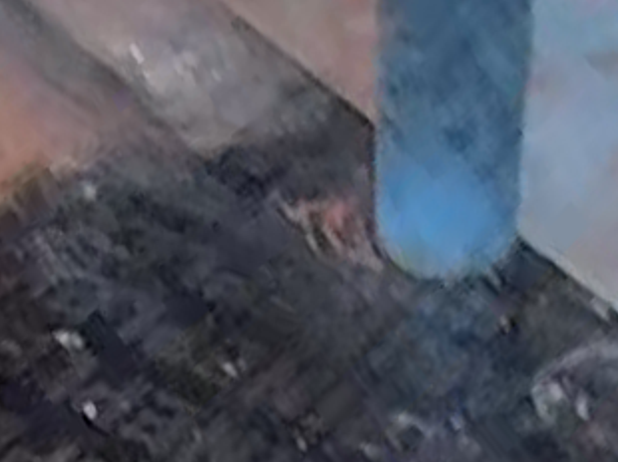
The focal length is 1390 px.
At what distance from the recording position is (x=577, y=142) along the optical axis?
1.78m

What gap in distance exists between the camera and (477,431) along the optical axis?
0.58 meters

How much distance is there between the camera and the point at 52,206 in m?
0.71

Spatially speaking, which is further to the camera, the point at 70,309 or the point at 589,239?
the point at 589,239

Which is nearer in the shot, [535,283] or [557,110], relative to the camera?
[535,283]

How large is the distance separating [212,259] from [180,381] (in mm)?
85

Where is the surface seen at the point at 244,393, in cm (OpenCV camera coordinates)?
(-2.8, 7.0, 60.3)

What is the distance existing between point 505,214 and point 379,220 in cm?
6.7

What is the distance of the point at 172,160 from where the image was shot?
74.6 cm

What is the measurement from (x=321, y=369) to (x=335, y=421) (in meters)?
0.03

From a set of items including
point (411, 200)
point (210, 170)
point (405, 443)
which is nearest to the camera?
point (405, 443)

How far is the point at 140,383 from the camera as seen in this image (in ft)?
1.99

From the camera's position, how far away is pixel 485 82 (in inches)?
23.23

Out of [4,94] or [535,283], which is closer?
[535,283]

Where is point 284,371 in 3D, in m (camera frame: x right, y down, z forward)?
(-0.011, 0.062, 0.612)

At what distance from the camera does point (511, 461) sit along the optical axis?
56.3cm

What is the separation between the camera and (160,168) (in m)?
0.74

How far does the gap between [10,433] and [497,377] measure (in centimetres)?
20.7

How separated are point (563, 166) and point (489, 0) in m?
1.25

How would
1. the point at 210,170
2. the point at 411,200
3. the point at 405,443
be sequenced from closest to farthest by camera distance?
1. the point at 405,443
2. the point at 411,200
3. the point at 210,170

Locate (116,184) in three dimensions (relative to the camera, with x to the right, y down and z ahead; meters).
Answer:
(-0.099, -0.024, 0.726)

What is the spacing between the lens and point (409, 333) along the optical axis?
62.6 cm

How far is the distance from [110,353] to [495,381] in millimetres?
171
